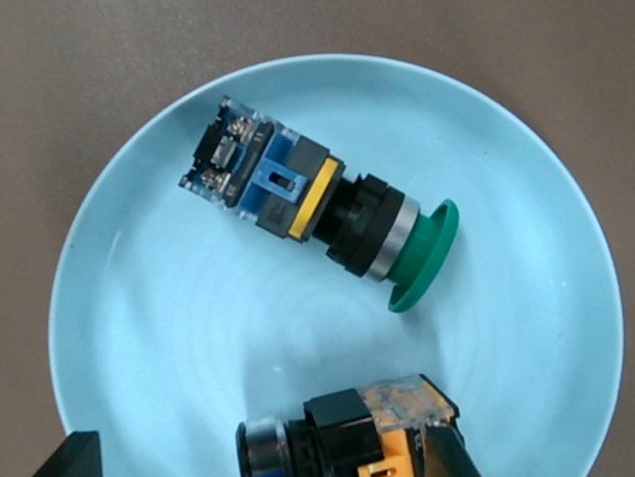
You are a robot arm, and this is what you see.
Q: Tell me how far into the scene the orange switch at [340, 457] sits, measured from the camera. I need it in cm. Leave out the unit.
A: 15.9
Q: What's the 3D distance the light blue plate at [157, 313] to the orange switch at [340, 457]? I need it in cm. Leave out the unit.
A: 8.0
Q: Relative to the camera, is the light blue plate at [157, 313] nearer than the green-capped switch at [318, 205]? Reply YES or NO.
A: NO.
